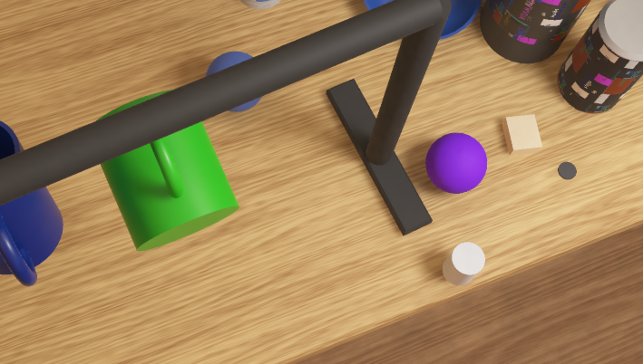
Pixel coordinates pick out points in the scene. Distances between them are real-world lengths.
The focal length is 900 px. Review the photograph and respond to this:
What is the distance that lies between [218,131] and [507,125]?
0.910ft

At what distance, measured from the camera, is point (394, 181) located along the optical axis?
2.754 ft

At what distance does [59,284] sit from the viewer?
0.796 metres

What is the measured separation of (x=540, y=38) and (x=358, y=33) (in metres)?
0.343

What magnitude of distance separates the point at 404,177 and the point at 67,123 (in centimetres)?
31.9

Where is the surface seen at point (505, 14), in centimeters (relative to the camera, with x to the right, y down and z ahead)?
(17.4, -15.8, 85.0)

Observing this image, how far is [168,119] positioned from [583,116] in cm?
49.5

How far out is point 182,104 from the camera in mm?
545

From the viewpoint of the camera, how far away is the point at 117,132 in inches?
21.09

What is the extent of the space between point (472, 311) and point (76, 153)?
4.006ft

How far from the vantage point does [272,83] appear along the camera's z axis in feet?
1.837

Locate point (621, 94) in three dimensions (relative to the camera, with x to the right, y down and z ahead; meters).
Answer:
(0.285, -0.083, 0.852)

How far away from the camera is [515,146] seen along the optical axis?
0.857 metres

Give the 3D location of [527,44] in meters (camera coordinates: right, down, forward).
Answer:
(0.199, -0.133, 0.870)

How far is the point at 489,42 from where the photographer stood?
904mm

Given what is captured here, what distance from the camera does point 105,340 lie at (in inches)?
30.82

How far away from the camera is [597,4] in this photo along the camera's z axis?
93.5 centimetres
